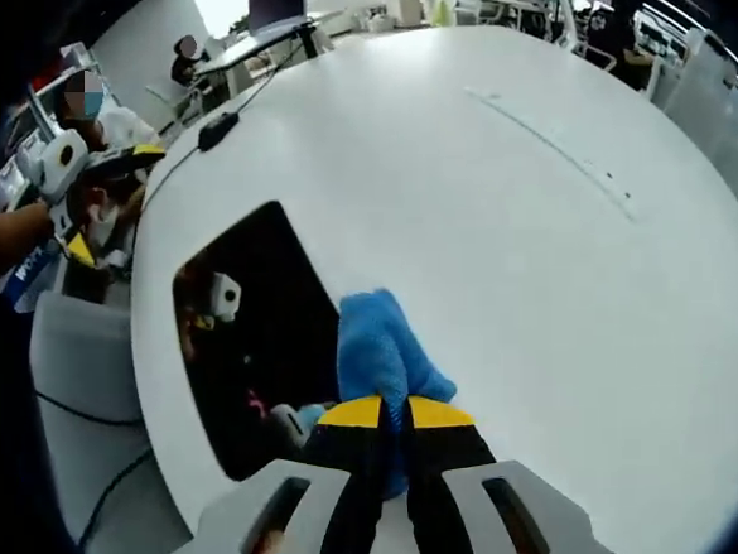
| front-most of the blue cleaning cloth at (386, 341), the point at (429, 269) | the blue cleaning cloth at (386, 341) |
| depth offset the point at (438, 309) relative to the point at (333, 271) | -0.030 m |
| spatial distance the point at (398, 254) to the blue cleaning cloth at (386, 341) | 0.102 m |
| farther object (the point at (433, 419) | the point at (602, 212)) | the point at (602, 212) |
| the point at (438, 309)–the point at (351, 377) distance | 0.087 m |
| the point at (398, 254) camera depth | 0.209 m |
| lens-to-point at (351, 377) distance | 0.124 m |
